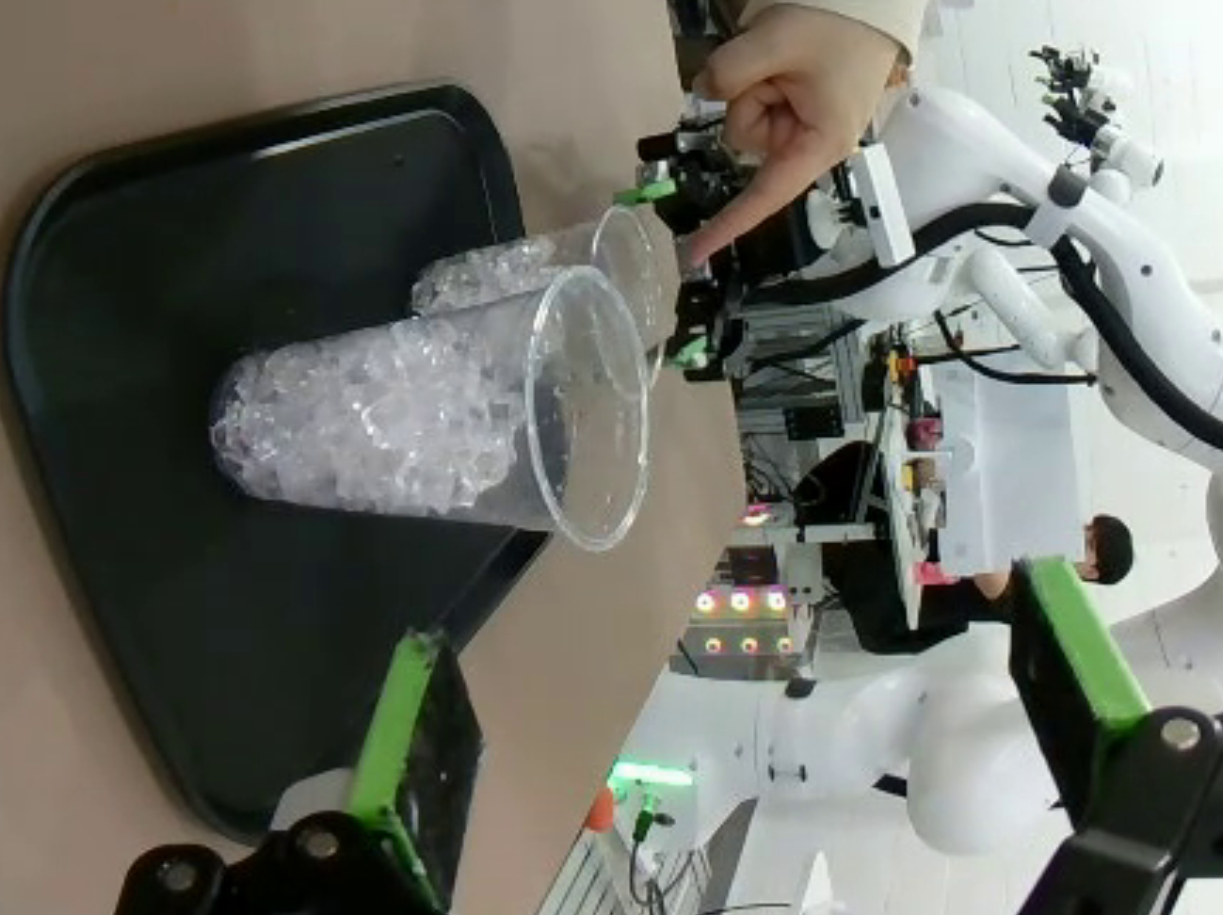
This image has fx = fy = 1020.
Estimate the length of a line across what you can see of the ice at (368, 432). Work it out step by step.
True span ≈ 6.1 cm
Endpoints: (368, 331), (368, 509)
Span in the image = 509 − 331 = 178 px
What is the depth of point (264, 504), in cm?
37.4
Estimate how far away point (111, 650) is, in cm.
28.5
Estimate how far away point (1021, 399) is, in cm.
265.5
